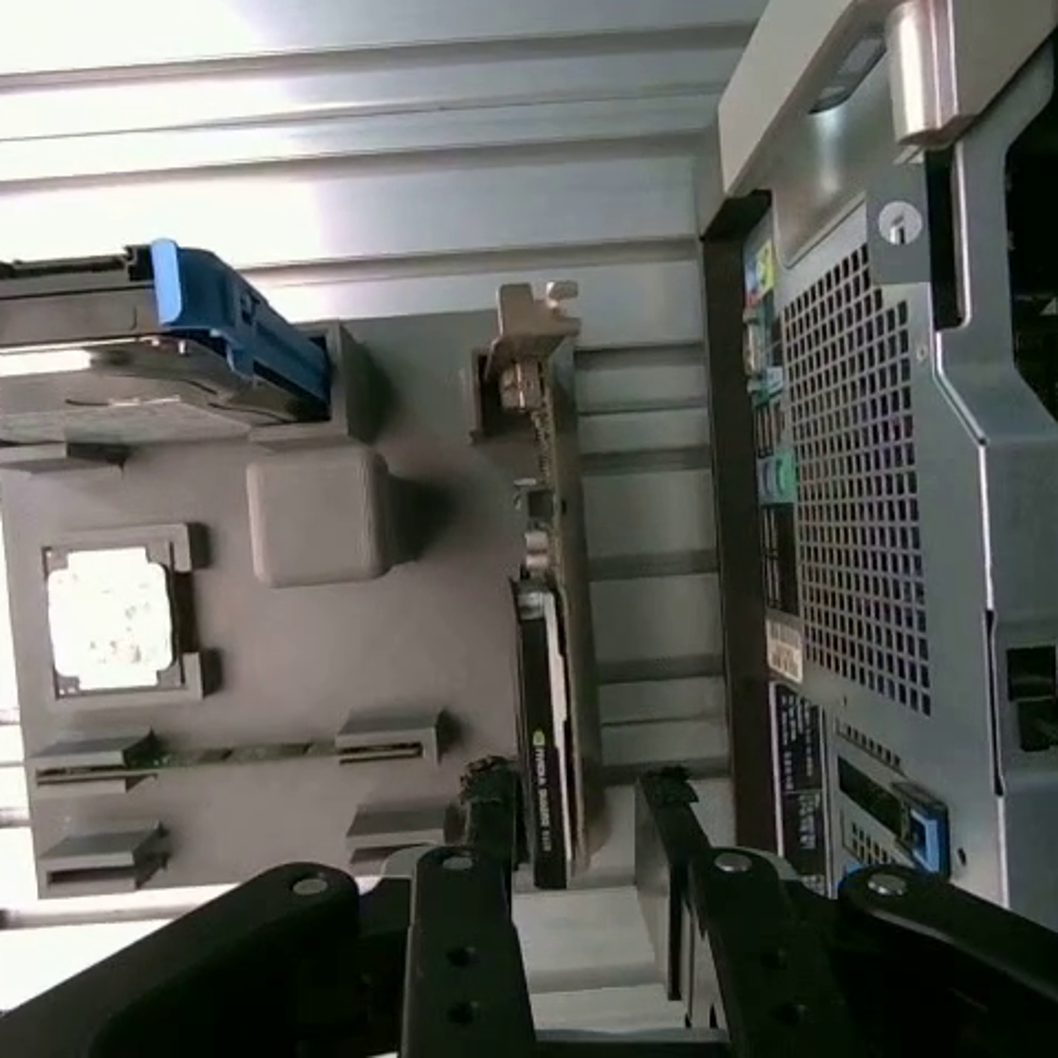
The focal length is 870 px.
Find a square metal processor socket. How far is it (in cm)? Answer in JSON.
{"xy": [117, 583], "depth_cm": 30.9}
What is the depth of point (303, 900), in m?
0.095
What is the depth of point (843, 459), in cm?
23.2
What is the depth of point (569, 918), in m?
0.333
